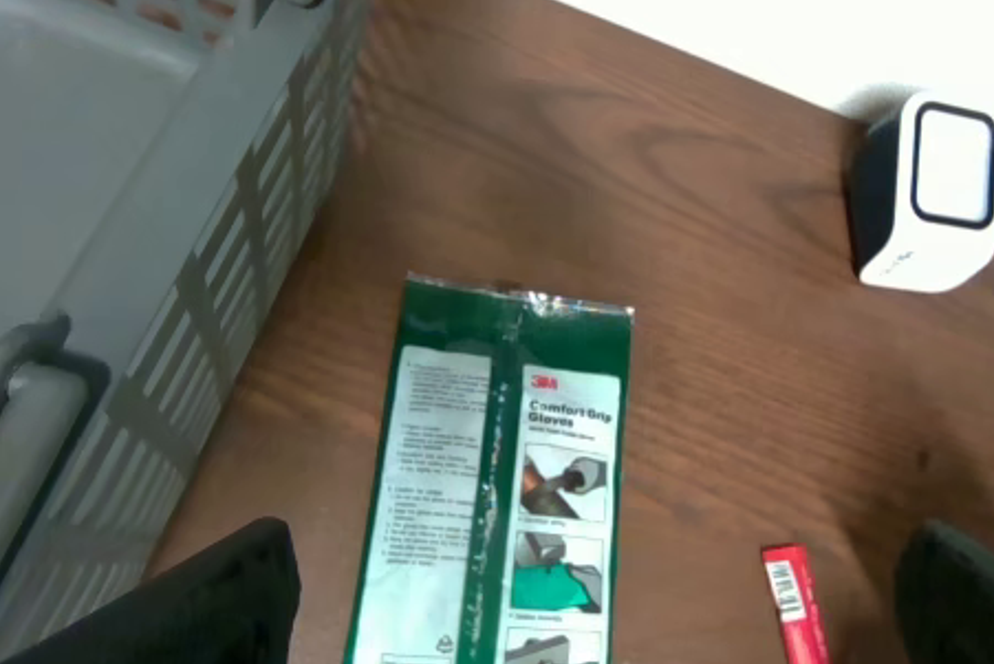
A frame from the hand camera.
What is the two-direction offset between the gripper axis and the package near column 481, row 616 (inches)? Left 2.3 inches / down 9.5 inches.
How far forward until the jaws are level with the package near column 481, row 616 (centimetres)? 19.6 centimetres.
